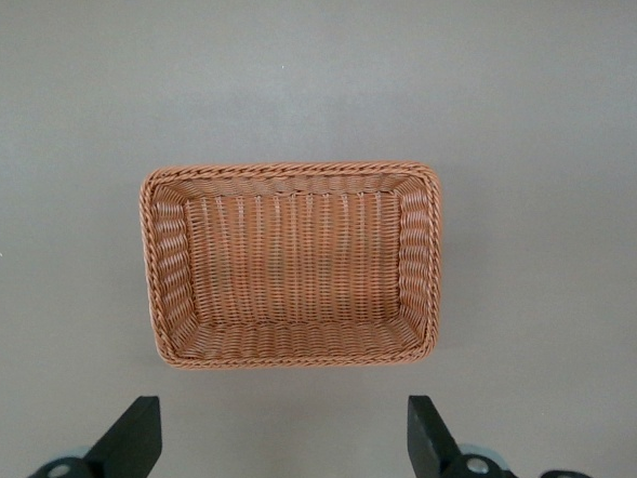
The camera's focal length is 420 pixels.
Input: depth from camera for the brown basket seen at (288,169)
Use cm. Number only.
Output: 46.9
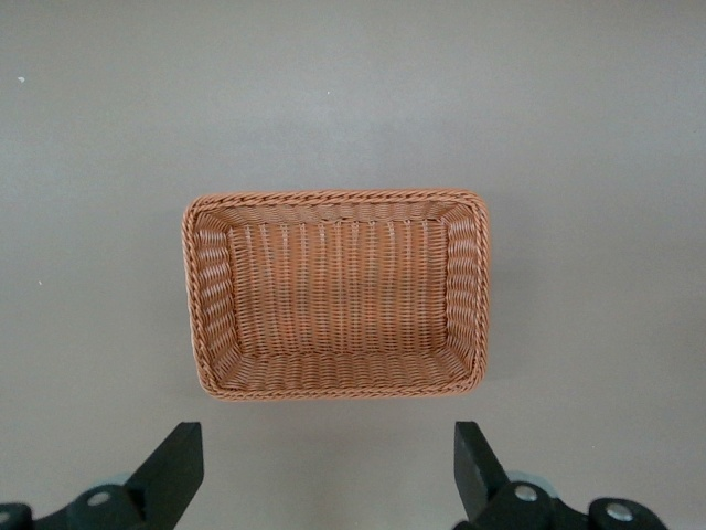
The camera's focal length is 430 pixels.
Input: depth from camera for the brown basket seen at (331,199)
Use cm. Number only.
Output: 46.9
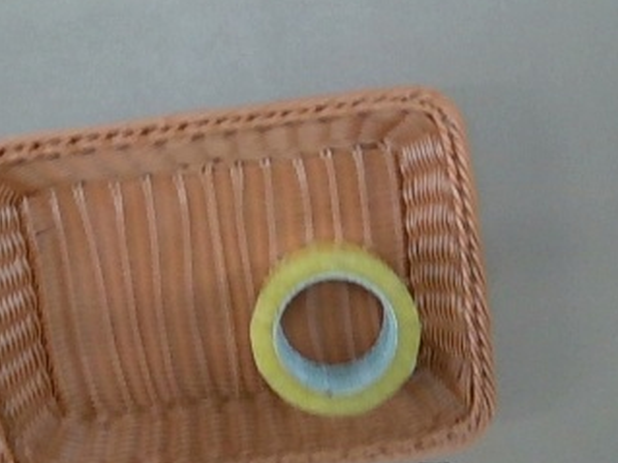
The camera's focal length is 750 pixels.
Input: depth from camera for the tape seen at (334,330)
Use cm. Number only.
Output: 55.5
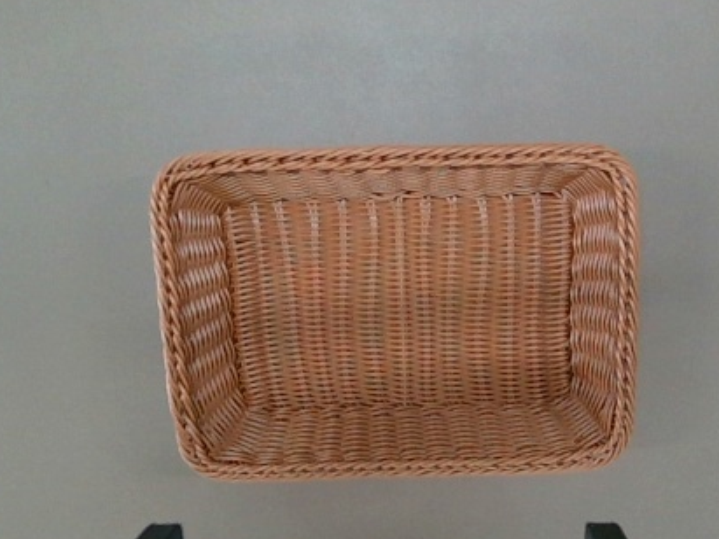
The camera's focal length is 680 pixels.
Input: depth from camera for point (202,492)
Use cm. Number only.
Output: 57.8
